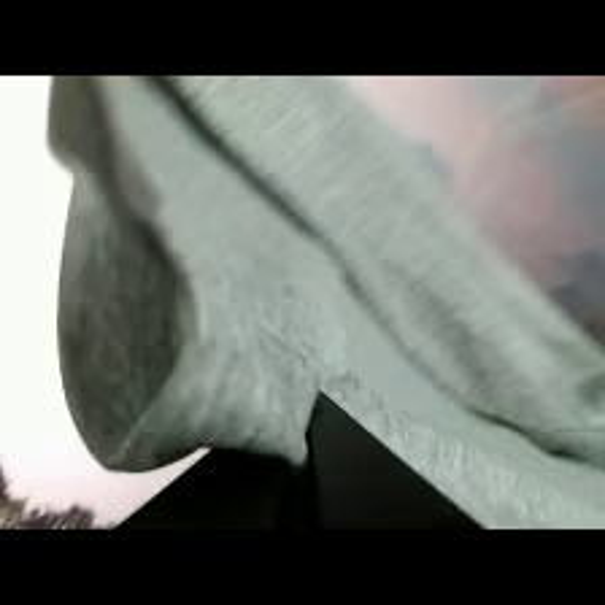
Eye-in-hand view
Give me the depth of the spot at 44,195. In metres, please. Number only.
0.25
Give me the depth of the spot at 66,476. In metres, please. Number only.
0.26
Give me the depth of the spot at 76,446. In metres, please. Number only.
0.26
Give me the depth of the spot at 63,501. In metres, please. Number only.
0.26
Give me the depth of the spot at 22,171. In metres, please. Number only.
0.25
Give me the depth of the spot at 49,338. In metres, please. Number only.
0.26
